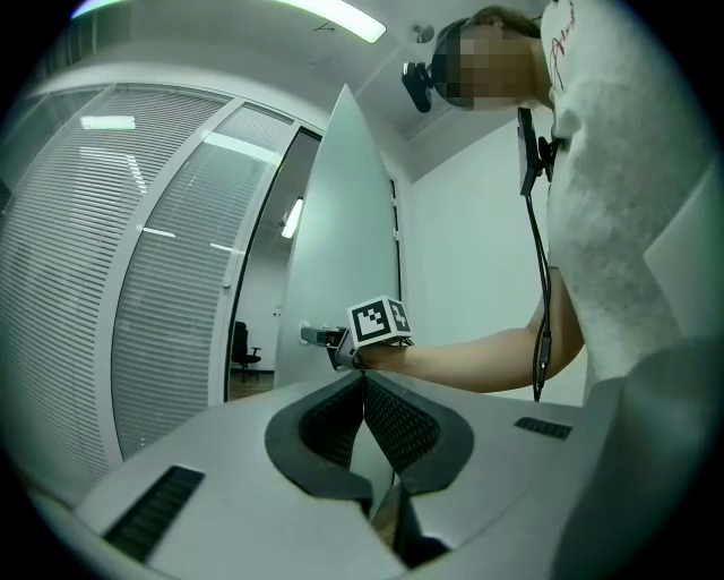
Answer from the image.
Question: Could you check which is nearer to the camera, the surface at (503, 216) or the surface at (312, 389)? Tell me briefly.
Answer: Closer: the surface at (312, 389)

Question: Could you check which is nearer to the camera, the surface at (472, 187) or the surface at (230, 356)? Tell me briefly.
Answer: Closer: the surface at (230, 356)

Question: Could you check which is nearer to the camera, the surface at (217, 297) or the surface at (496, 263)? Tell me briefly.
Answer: Closer: the surface at (217, 297)

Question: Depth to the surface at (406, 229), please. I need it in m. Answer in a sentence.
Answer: It's 1.226 m away.

